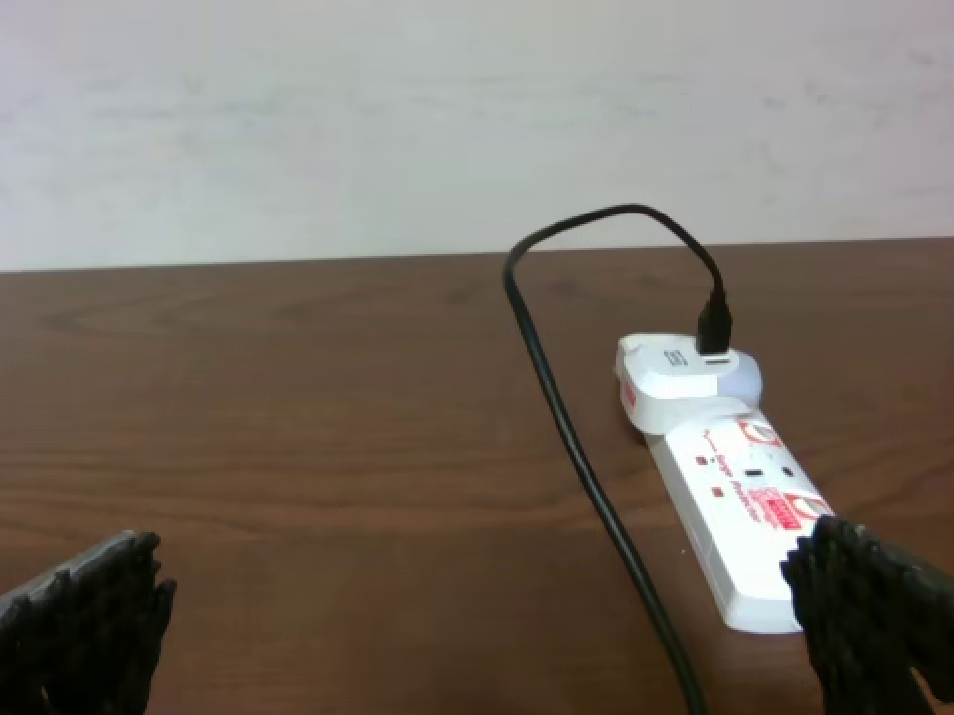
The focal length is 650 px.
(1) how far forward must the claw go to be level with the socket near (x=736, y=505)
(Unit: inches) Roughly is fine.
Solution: 7
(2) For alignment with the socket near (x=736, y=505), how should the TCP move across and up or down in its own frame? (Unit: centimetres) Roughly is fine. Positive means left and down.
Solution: -13, 12
